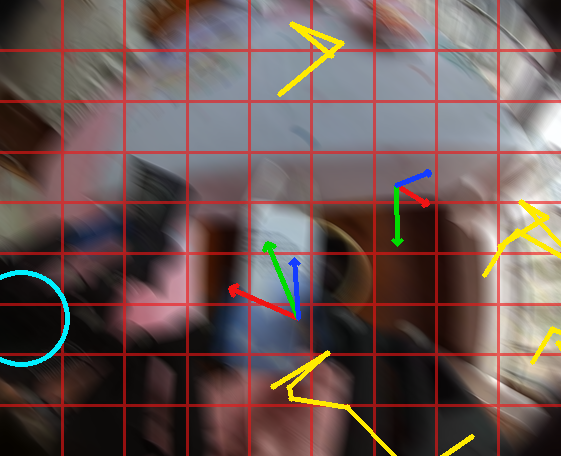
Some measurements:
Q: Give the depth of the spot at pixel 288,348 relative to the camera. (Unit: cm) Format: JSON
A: {"estimate_cm": 9.4}
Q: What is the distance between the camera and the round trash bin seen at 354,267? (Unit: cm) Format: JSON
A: {"estimate_cm": 58.1}
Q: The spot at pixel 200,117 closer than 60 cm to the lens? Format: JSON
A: {"estimate": true}
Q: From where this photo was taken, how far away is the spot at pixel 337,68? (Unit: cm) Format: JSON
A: {"estimate_cm": 21.2}
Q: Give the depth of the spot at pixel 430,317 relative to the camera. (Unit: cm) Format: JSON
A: {"estimate_cm": 63.5}
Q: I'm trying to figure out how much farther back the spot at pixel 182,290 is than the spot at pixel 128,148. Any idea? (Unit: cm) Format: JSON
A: {"estimate_cm": 24.4}
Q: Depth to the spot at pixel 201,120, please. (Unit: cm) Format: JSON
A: {"estimate_cm": 23.9}
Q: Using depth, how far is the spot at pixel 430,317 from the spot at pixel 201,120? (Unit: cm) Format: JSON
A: {"estimate_cm": 97.5}
